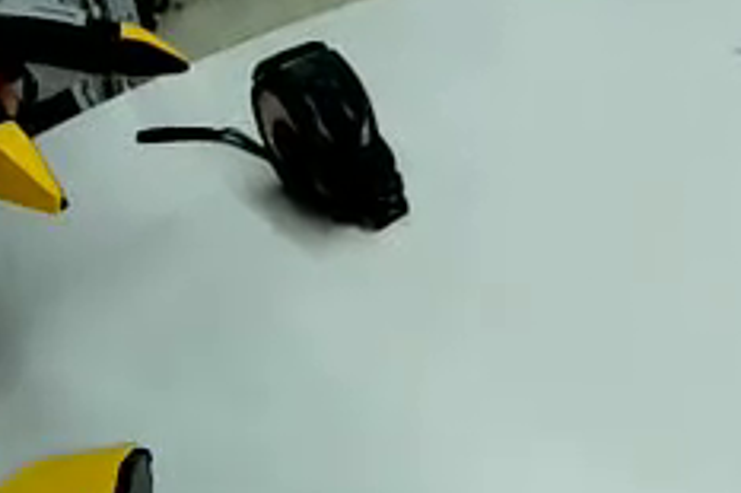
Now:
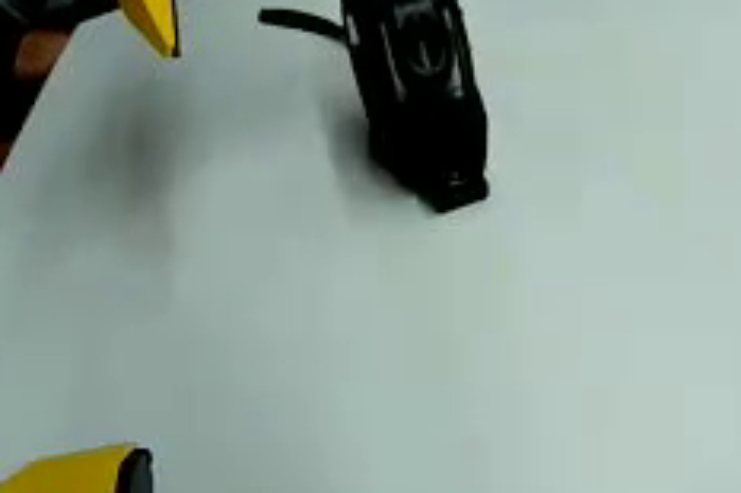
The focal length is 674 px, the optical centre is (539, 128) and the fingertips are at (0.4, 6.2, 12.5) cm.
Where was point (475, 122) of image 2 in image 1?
[385, 159]
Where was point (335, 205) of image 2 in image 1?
[283, 251]
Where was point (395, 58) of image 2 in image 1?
[323, 115]
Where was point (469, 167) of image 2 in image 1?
[389, 192]
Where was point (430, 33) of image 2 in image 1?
[344, 95]
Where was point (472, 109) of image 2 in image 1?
[380, 150]
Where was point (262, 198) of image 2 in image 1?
[222, 262]
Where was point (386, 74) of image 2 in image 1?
[312, 131]
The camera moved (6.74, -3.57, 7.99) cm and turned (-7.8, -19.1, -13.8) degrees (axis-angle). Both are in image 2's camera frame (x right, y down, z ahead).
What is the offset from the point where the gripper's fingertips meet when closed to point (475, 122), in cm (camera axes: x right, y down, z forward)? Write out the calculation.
In image 1: (385, 159)
Lens distortion: small
Corrected for the turn = (385, 159) rotated by (7.8, 19.1, 13.8) degrees = (619, 57)
Disparity in x = 619 - 475 = 144 px
Pixels from centre = 619 - 539 = 80 px
Depth = (focal length × move right - pixels from centre × move ahead) / disparity = (674 × 6.74 - 80 × 7.99) / 144 = (4542.76 - 639.2) / 144 = 3903.56 / 144 = 27.1 cm
Right of the camera = (x - centre x) × depth / focal length = (475 - 539) × 27.1 / 674 = -2.6 cm
Down from the camera = (y - centre y) × depth / focal length = (122 - 128) × 27.1 / 674 = -0.2 cm
Offset = (right, down, depth) - fingertips = (-2.6, -0.2, 27.1) - (0.4, 6.2, 12.5) = (-3.0, -6.4, 14.6) cm
Between the fingers? no
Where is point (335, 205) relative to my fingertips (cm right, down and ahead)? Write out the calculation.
In image 1: (283, 251)
Lens distortion: noticeable, but triangulation still works here
Corrected for the turn = (283, 251) rotated by (7.8, 19.1, 13.8) degrees = (509, 119)
Disparity in x = 509 - 335 = 174 px
Pixels from centre = 509 - 539 = -30 px
Depth = (focal length × move right - pixels from centre × move ahead) / disparity = (674 × 6.74 - (-30) × 7.99) / 174 = (4542.76 - (-239.7)) / 174 = 4782.46 / 174 = 27.5 cm
Right of the camera ≈ -8.6 cm
Down from the camera ≈ 3.3 cm
Offset = (right, down, depth) - fingertips = (-8.6, 3.3, 27.5) - (0.4, 6.2, 12.5) = (-9.0, -2.9, 15.0) cm
Between the fingers? no
